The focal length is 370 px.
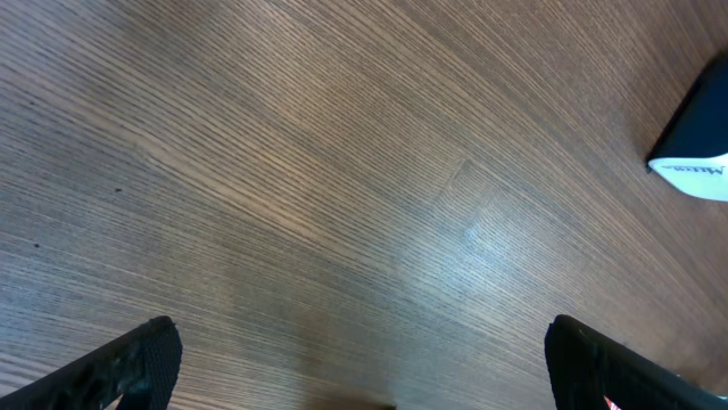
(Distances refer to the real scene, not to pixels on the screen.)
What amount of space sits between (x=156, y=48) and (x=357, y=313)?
0.191 meters

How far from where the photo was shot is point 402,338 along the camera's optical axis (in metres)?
0.272

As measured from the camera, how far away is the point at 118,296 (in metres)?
0.196

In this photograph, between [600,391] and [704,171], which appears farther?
[704,171]

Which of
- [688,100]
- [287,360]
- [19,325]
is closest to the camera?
[19,325]

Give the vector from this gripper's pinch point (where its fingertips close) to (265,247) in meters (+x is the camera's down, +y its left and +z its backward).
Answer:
(-0.009, 0.057, -0.119)

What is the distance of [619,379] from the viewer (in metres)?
0.069

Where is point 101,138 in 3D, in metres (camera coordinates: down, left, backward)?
(-0.032, 0.123, -0.171)

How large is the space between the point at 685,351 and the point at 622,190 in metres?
0.271

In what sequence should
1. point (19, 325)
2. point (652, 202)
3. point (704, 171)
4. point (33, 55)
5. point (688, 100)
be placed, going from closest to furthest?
1. point (33, 55)
2. point (19, 325)
3. point (704, 171)
4. point (688, 100)
5. point (652, 202)

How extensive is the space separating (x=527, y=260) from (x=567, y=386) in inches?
8.63

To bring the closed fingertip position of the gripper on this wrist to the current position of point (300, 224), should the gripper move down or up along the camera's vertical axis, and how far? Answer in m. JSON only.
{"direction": "up", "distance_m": 0.022}

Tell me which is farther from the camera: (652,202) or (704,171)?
(652,202)

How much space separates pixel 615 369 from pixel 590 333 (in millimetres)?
11

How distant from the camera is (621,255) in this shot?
32.9 cm

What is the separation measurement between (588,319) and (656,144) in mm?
165

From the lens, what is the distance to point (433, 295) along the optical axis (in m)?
0.269

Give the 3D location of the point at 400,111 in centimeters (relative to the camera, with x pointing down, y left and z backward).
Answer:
(-5.5, -2.1, -21.6)

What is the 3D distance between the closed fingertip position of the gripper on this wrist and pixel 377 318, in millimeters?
169

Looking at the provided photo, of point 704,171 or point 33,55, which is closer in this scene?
point 33,55

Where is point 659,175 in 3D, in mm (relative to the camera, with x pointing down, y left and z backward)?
(-25, -251, -312)

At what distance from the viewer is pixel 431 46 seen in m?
0.210

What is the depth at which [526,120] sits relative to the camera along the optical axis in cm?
24.8

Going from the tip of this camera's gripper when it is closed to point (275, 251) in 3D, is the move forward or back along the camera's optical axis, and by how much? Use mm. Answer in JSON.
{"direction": "forward", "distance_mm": 122}

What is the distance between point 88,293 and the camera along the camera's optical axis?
7.48 inches

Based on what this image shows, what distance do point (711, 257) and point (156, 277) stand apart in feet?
1.664

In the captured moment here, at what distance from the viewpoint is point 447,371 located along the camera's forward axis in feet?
0.984
